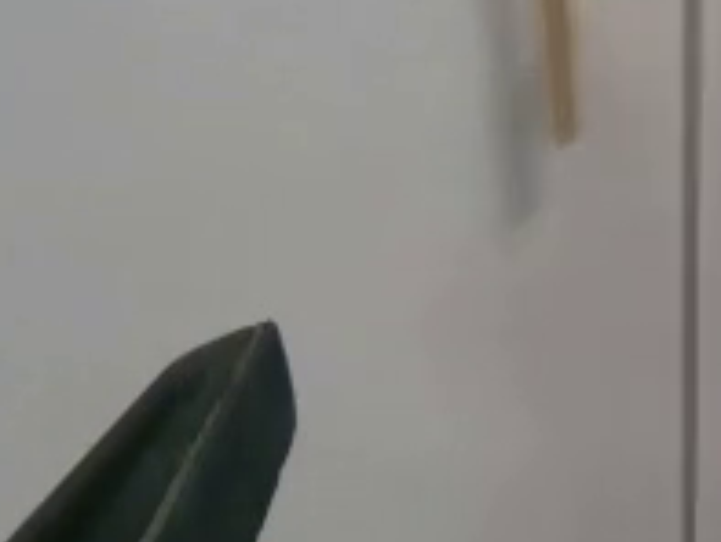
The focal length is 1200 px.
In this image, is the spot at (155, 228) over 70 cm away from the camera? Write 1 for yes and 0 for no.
0
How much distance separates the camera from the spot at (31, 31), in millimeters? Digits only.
399
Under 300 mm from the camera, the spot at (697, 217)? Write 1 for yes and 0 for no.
0
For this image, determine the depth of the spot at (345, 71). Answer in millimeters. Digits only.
383
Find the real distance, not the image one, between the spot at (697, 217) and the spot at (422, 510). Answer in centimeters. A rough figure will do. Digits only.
19
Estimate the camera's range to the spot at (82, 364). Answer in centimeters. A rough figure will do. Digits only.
48
